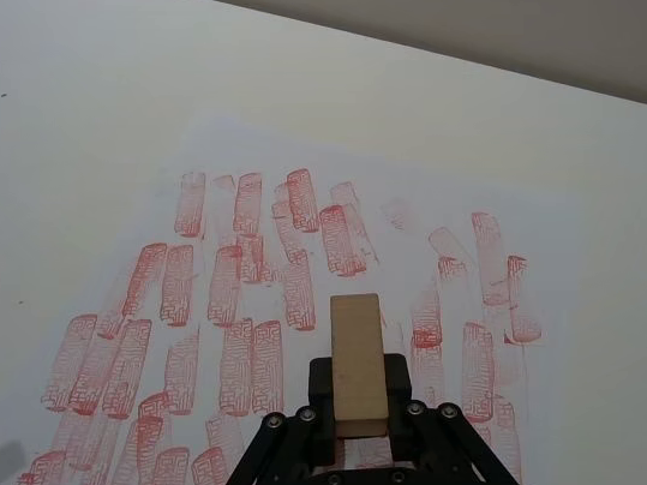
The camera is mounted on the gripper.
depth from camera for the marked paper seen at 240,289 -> Depth: 19.9 cm.
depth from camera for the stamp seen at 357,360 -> Depth: 16.2 cm.
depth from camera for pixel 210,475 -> Depth: 16.2 cm.
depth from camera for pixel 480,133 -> Depth: 23.5 cm.
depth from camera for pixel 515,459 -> Depth: 16.0 cm.
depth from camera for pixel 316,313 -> Depth: 19.2 cm.
